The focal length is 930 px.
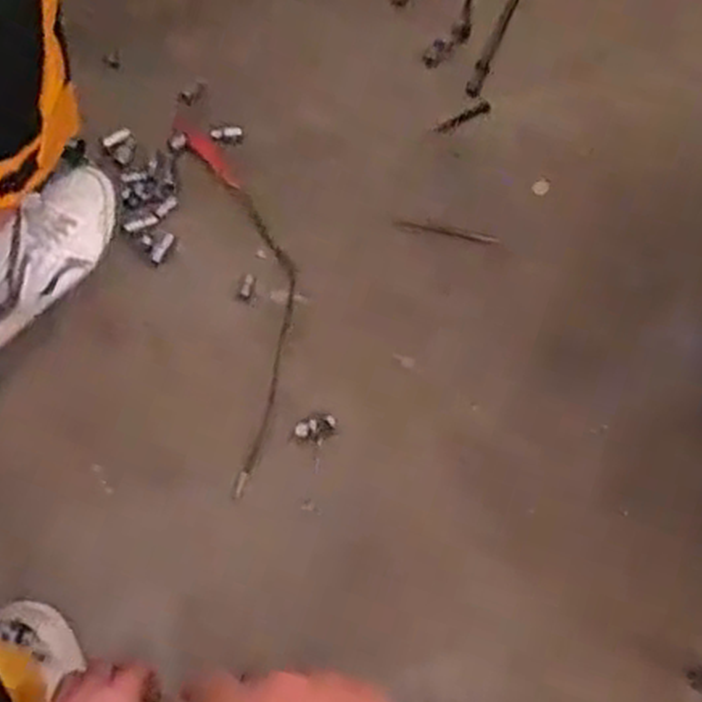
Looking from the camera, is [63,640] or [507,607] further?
[507,607]

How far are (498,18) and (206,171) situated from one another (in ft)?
1.630

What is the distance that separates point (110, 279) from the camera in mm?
1092

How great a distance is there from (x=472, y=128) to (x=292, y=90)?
256 millimetres

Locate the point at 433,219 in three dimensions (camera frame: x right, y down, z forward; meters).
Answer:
(0.111, -0.175, 1.232)

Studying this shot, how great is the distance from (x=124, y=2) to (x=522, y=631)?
98.3cm

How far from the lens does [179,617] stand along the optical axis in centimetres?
100.1

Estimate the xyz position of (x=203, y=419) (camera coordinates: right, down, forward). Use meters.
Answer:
(-0.162, 0.076, 1.044)

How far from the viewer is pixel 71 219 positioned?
108.9 cm

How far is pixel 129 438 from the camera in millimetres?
1025

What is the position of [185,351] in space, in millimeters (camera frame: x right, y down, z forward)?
(-185, 1, 1064)

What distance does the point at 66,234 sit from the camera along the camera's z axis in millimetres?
1082

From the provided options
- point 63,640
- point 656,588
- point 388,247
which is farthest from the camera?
point 388,247

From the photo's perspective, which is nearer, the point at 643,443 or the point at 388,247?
the point at 643,443

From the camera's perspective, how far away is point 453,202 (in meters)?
1.244

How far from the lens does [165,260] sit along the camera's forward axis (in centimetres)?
112.8

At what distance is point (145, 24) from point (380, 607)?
0.840 metres

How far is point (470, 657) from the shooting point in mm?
1033

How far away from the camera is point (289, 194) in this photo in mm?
1219

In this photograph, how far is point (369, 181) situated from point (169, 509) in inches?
20.00

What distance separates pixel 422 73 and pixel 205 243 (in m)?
0.414

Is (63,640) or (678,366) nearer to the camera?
(63,640)

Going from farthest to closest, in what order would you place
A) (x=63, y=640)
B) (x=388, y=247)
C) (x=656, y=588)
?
(x=388, y=247) → (x=656, y=588) → (x=63, y=640)
